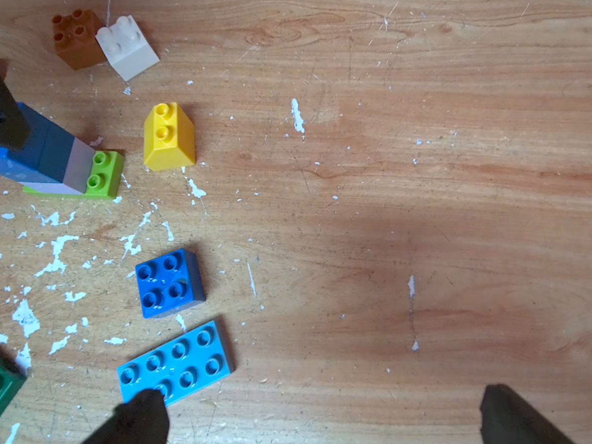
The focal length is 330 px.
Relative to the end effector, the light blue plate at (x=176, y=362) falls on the left.
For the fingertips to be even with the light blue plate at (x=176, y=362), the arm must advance 80 mm.
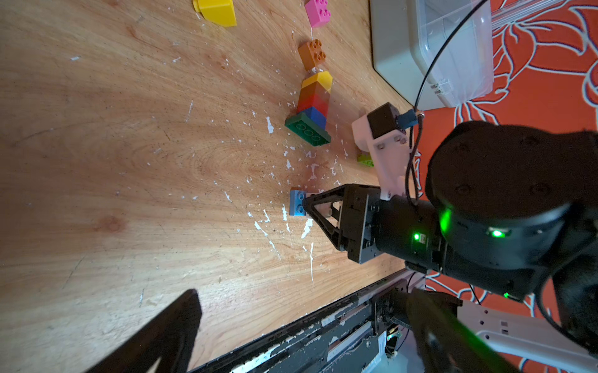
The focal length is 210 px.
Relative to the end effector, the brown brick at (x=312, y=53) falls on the right.
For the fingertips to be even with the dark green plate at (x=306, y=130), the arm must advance 219 mm.
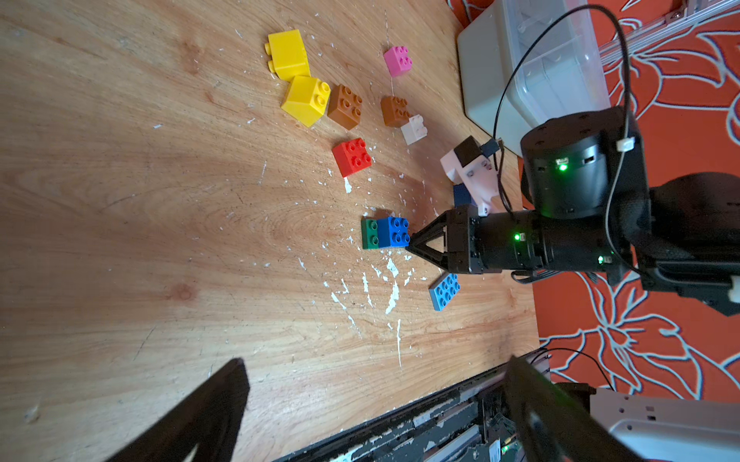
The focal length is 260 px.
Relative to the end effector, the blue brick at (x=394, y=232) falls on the right.
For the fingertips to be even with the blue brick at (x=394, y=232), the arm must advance 199 mm.
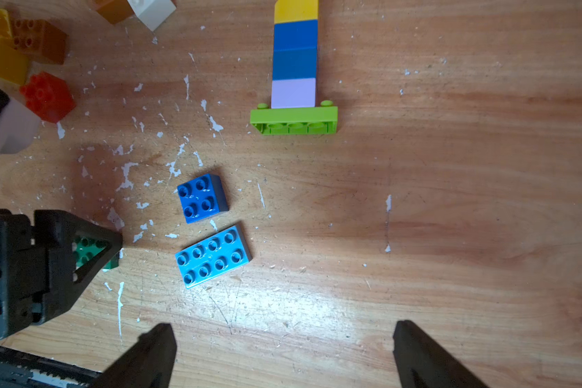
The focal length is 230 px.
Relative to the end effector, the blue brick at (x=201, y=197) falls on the left.
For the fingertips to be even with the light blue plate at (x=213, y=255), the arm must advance 98 mm.
